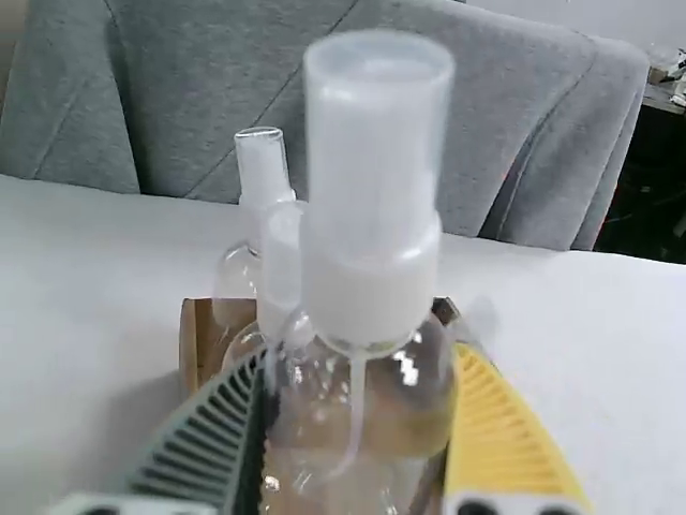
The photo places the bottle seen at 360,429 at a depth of 8.8 centimeters.
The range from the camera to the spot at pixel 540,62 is 38.9 centimeters.
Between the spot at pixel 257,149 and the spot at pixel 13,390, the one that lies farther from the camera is the spot at pixel 13,390.
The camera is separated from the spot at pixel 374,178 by 6.9 centimeters.
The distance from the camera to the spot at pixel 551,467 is 8.0 centimeters.
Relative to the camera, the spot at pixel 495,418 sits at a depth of 9.2 centimeters.
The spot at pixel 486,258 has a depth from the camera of 48.2 centimeters.
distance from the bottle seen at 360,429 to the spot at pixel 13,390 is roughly 25.0 centimeters
